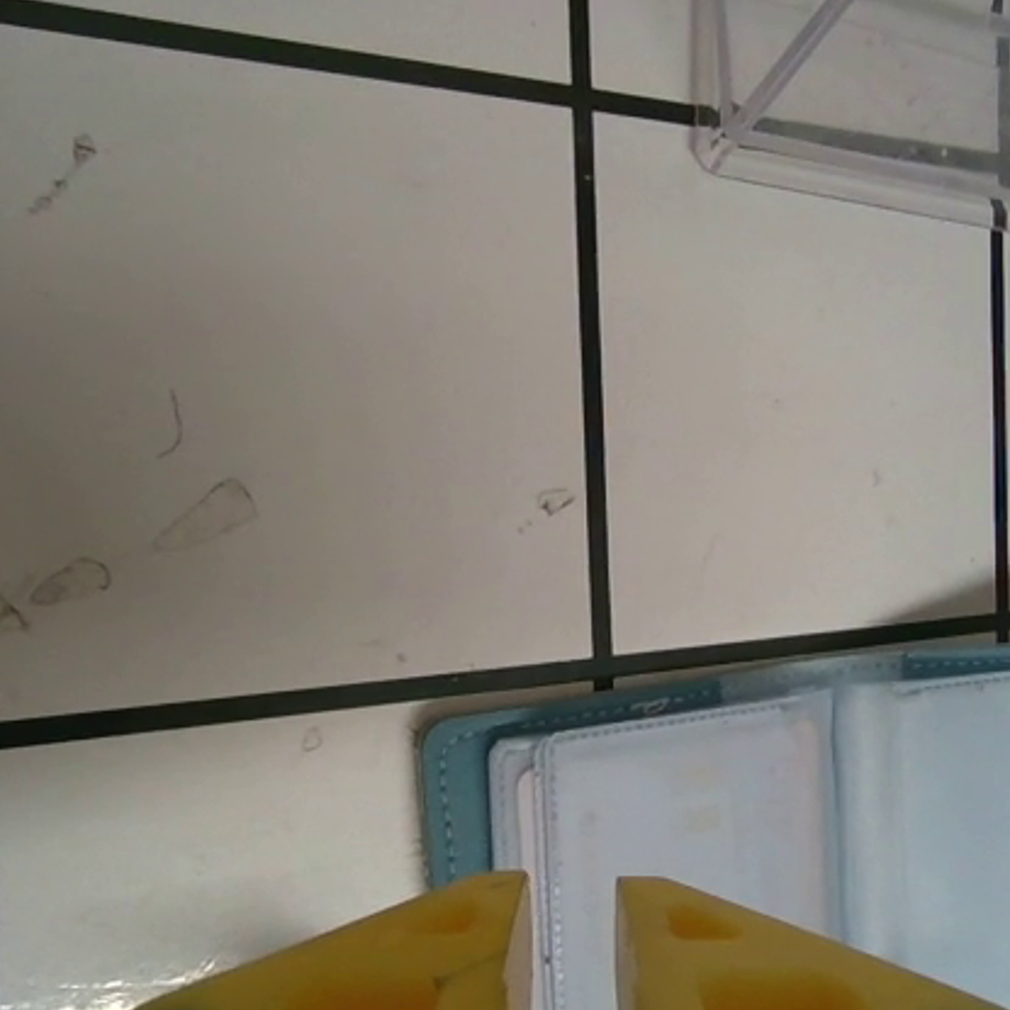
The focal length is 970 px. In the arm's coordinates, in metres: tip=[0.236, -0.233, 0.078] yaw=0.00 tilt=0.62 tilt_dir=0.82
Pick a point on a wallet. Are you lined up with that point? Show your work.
Wallet: at (967, 814)
Going straight down, the gripper lands at: (380, 772)
Error right in the picture ≈ 0.117 m
Error up in the picture ≈ -0.017 m
Picture right, in the arm's axes = (cos(yaw), sin(yaw)) = (cos(0.00), sin(0.00)) = (1.000, 0.000)
Picture up, in the arm's axes = (-sin(yaw), cos(yaw)) = (0.000, 1.000)
Move = error right × picture right + error up × picture up = 0.117 × (1.000, 0.000) + (-0.017) × (0.000, 1.000) = (0.117, -0.017) m
Goal = tip + move = (0.236, -0.233) + (0.117, -0.017) = (0.353, -0.250) m
Distance to move = √(0.117² + (-0.017)²) = 0.118 m
Lined up (within 0.02 m)? 0.118 ≥ 0.02, so no
